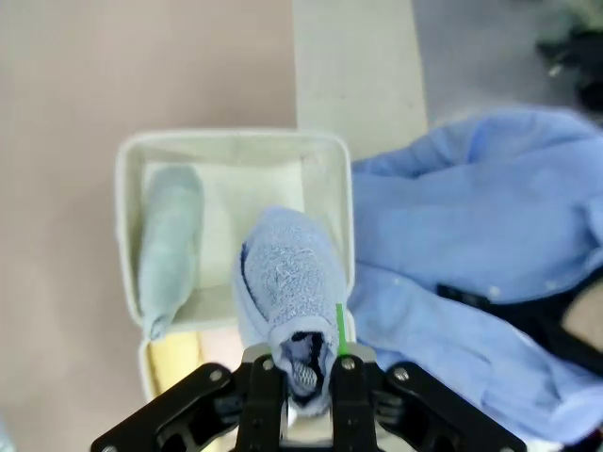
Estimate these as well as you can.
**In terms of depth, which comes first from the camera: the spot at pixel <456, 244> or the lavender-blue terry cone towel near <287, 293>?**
lavender-blue terry cone towel near <287, 293>

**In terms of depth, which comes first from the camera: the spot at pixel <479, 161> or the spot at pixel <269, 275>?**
spot at pixel <269, 275>

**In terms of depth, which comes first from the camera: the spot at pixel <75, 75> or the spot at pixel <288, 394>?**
spot at pixel <288, 394>

